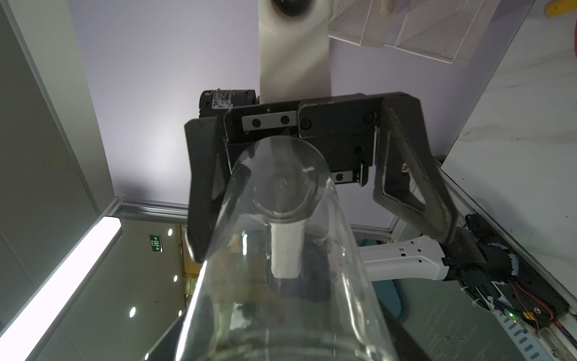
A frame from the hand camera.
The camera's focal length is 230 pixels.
**depth of the surface at x=49, y=42
In centimetres, please. Format: JSON**
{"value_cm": 63.0}

**distance the surface at x=60, y=297 and the surface at x=276, y=105
In centimetres, please. Format: JSON**
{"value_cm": 63.9}

**What is the distance between the surface at x=49, y=42 and the surface at x=29, y=360, measured point to point? In centimetres, please. Format: JSON**
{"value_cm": 73.0}

**Range to the surface at x=204, y=39? In centimetres, please. Format: JSON**
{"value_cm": 50.8}

**Find the distance between the surface at x=29, y=360 and the camera. In centimetres, please. Format: JSON**
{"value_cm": 41.5}

